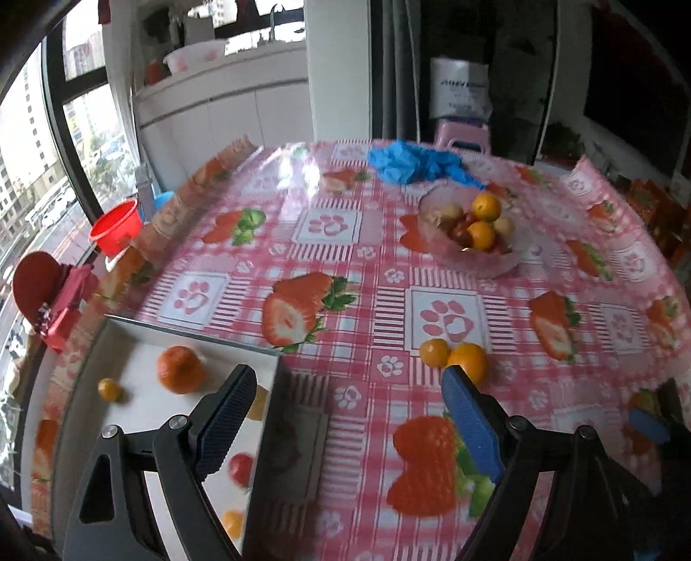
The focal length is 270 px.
Given the blue cloth near [415, 164] and the round table near [328, 242], return the one closer to the camera.
A: the round table B: the blue cloth
A
Depth to the white tray near [138, 367], please.
A: 36 centimeters B: 19 centimeters C: 69 centimeters
B
What is the depth value of the red fruit near [241, 468]?
A: 20 centimeters B: 13 centimeters C: 32 centimeters
B
Estimate depth: point [530, 157].
A: 43 centimeters B: 74 centimeters C: 129 centimeters D: 223 centimeters
C
